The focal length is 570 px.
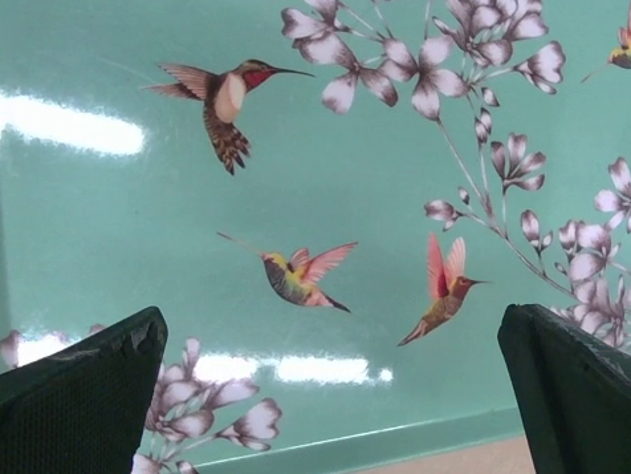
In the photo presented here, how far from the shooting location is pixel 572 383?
0.363ft

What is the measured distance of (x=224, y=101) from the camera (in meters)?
0.293

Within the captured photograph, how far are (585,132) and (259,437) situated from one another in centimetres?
27.3

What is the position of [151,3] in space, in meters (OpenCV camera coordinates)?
(-0.078, -0.112, 0.280)

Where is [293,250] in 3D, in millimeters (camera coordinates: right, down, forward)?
(-11, 7, 311)

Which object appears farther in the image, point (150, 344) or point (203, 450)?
point (203, 450)

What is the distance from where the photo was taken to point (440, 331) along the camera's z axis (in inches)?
13.39

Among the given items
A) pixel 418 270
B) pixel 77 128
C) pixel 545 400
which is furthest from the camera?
pixel 418 270

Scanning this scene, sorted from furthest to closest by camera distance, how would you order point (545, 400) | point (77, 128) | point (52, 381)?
point (77, 128)
point (545, 400)
point (52, 381)

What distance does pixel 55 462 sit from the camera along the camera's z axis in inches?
4.08

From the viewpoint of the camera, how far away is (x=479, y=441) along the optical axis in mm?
347

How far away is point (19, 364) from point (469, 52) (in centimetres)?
28.7

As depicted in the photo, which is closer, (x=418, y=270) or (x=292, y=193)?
(x=292, y=193)

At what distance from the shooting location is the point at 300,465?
0.323 metres

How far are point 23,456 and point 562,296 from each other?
339 mm

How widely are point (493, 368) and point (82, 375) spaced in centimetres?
29.4

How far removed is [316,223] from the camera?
0.313 m

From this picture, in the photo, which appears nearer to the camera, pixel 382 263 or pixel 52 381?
pixel 52 381

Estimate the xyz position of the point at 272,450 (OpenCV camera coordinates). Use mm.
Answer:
(-23, 118, 322)

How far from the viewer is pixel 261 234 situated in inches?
12.04

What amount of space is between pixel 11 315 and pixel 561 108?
32.5 centimetres

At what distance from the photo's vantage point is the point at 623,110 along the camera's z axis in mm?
358

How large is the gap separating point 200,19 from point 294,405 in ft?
0.687
